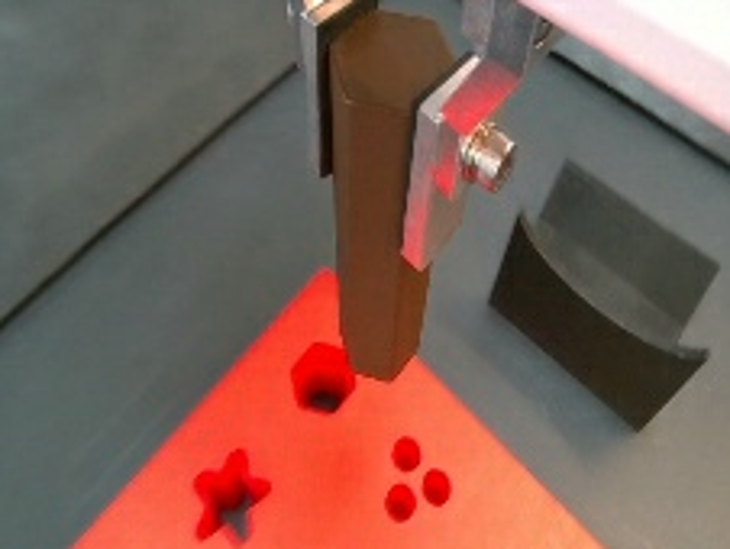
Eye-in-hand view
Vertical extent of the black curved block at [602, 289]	6.4 cm.
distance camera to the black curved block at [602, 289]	37.6 cm.
